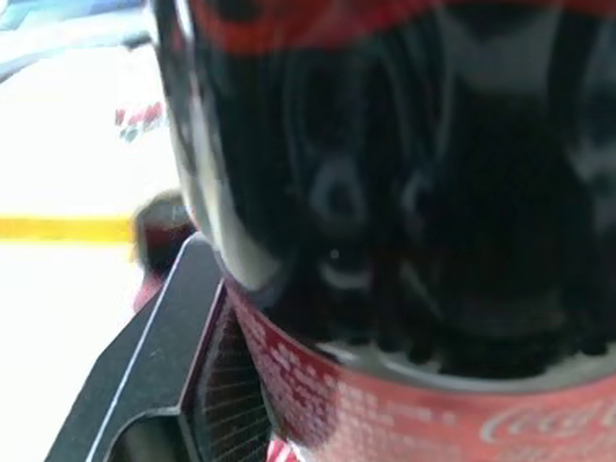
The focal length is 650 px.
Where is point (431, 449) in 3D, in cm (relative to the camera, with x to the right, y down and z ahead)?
(1.1, 1.9, 5.6)

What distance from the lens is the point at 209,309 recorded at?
0.07 m

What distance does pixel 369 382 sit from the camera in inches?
2.19

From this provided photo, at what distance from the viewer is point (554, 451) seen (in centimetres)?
5.5

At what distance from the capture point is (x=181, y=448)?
0.06 meters

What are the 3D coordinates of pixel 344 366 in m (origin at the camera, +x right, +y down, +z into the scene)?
(0.003, 0.012, 0.056)

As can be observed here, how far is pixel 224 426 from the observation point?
0.07m

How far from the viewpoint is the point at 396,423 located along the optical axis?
0.06 m

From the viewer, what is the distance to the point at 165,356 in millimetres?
63

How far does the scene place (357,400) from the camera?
5.8 centimetres

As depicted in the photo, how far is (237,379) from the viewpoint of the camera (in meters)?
0.07
